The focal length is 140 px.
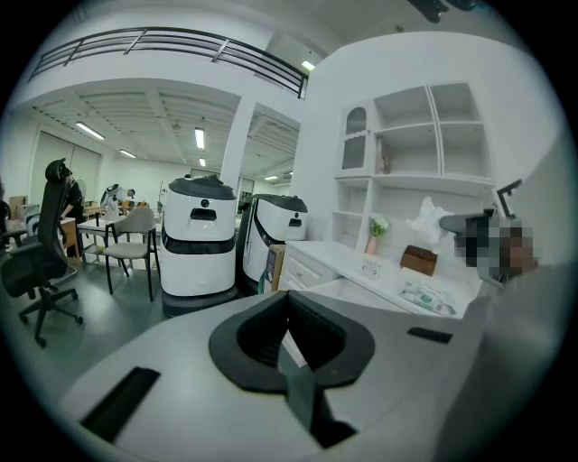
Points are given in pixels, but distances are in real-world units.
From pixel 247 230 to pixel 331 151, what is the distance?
1.238 metres

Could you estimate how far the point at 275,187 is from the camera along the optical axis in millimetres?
4623

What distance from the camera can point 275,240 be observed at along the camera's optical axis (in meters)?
1.190

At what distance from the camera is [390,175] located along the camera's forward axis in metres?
0.649

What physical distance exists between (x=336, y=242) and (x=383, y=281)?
0.648 meters

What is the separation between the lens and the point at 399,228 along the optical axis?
785 mm

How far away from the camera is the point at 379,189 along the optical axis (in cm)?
84.7

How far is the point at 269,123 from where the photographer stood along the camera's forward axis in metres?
2.229

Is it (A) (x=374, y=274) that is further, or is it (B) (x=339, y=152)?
(B) (x=339, y=152)

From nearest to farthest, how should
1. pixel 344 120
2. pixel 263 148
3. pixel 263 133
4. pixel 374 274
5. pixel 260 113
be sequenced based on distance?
pixel 374 274 < pixel 344 120 < pixel 260 113 < pixel 263 133 < pixel 263 148

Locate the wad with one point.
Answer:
(427, 218)

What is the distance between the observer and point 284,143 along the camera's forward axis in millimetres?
2998

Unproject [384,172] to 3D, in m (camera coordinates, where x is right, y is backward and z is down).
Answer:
(0.657, -0.777, -0.380)

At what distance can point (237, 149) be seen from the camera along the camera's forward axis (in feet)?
4.888

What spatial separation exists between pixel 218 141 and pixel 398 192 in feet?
13.165

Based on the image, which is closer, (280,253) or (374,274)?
(374,274)

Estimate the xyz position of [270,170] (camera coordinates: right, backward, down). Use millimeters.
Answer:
(-576, -4294, -1907)

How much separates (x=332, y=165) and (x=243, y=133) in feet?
3.850
